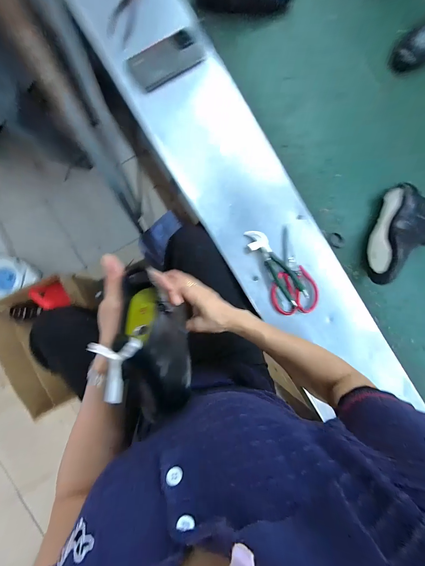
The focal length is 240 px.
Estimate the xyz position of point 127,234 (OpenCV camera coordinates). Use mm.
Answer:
(-464, -265, 1287)

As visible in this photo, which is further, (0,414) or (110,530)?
(0,414)

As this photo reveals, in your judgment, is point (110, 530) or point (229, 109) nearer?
point (110, 530)

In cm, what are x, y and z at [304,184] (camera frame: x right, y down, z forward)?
(23.9, -25.6, 61.4)

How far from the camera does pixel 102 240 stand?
125.3 cm

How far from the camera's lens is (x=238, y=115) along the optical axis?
0.535 m

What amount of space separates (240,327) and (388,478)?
0.255 m

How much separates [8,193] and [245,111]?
1347 millimetres

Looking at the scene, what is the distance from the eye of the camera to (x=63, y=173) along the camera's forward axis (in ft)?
3.998

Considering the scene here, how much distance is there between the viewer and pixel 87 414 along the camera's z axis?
1.006ft

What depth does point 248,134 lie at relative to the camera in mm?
536

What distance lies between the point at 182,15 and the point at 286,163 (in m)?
0.413

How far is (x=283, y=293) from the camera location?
1.752ft

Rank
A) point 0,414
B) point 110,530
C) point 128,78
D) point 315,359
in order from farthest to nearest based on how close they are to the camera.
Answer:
point 0,414, point 128,78, point 315,359, point 110,530

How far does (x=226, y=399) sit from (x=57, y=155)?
4.685 ft

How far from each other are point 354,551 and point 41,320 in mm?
565

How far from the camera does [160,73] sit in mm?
532

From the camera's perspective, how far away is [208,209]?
0.537 metres

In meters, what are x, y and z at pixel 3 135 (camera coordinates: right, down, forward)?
(-0.990, -0.697, 1.118)

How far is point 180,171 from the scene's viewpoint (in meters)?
0.526

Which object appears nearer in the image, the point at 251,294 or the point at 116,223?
the point at 251,294

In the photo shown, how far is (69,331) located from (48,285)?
493mm

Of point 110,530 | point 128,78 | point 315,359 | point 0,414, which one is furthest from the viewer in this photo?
point 0,414
